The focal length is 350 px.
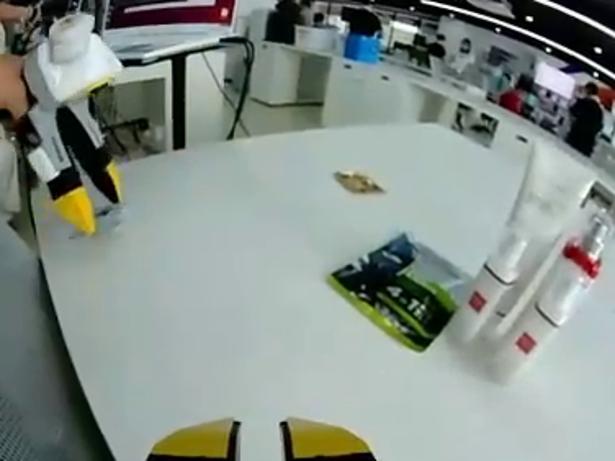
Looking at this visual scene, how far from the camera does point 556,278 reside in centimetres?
21.5

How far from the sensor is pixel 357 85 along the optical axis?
110.85 inches

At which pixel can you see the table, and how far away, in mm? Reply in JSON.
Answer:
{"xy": [259, 327], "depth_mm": 264}

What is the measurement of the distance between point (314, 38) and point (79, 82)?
11.315ft

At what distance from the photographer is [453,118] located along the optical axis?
3251 mm

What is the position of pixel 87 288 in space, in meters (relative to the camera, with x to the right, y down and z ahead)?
(-0.194, 0.048, 0.259)

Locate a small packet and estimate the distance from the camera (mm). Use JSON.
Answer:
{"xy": [357, 182], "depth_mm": 538}

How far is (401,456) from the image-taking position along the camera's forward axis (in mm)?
189

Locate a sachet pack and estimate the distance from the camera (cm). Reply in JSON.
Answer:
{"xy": [403, 288], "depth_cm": 33.6}

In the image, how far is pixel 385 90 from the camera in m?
2.674

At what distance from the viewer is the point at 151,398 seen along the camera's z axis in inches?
7.57

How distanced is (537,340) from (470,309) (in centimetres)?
6.8

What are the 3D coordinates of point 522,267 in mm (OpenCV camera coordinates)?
(179, 24, 246)

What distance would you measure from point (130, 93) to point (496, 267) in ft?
7.853

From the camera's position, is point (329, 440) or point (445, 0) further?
point (445, 0)

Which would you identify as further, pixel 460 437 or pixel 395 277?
pixel 395 277

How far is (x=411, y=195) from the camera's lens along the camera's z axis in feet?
1.787

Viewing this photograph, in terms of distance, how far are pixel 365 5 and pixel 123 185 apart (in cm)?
595.7

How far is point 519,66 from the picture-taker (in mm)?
4160

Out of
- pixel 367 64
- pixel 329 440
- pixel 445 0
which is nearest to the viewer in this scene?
pixel 329 440
